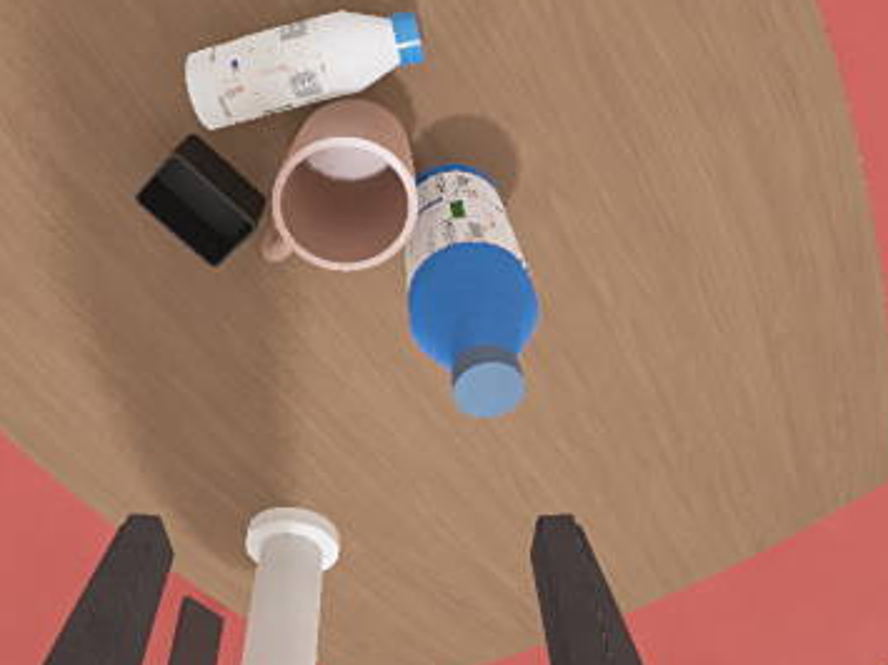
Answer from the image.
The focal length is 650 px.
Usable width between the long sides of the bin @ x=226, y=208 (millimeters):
40 millimeters
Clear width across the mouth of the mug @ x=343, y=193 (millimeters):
66 millimeters
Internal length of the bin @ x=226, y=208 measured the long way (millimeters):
67 millimeters
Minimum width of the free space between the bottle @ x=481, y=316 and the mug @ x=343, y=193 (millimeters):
6 millimeters
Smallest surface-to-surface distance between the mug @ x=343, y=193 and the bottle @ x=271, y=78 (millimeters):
7 millimeters
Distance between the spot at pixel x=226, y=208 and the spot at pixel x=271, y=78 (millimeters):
116 millimeters
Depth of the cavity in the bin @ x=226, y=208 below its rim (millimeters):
38 millimeters
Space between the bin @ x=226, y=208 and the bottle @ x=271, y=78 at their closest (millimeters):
21 millimeters
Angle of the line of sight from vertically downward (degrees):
35°
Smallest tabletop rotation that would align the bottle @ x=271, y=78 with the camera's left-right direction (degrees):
10°
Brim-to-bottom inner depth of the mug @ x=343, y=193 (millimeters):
82 millimeters
